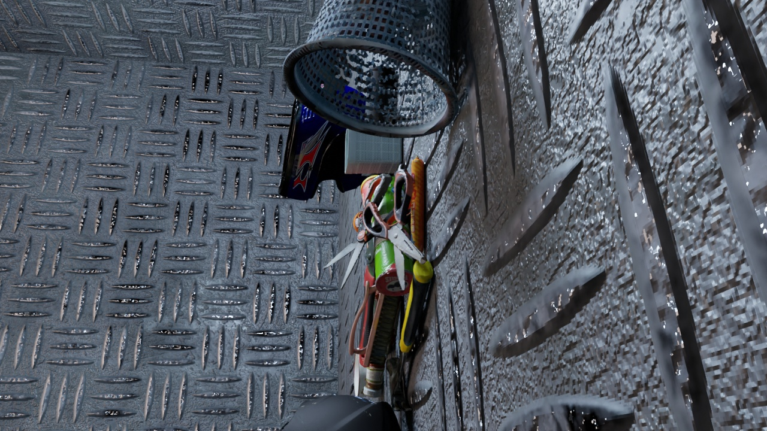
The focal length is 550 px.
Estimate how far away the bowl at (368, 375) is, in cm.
130.0
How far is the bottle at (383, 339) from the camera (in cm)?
105.8
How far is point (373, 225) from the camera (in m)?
0.944
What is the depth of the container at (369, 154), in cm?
113.3
